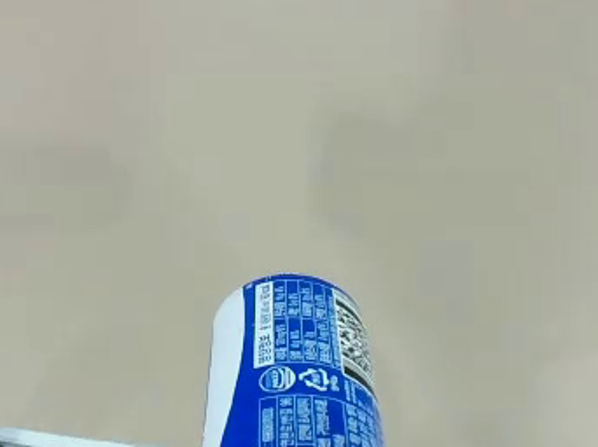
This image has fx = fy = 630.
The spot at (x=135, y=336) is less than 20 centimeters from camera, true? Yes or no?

No.

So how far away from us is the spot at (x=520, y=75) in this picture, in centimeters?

28.6 centimeters.

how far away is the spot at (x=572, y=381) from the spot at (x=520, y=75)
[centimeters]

19.6 centimeters.

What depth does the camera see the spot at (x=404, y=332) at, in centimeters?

35.5 centimeters.

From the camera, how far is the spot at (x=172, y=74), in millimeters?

299 millimeters.

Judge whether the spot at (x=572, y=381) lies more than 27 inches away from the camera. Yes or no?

No.

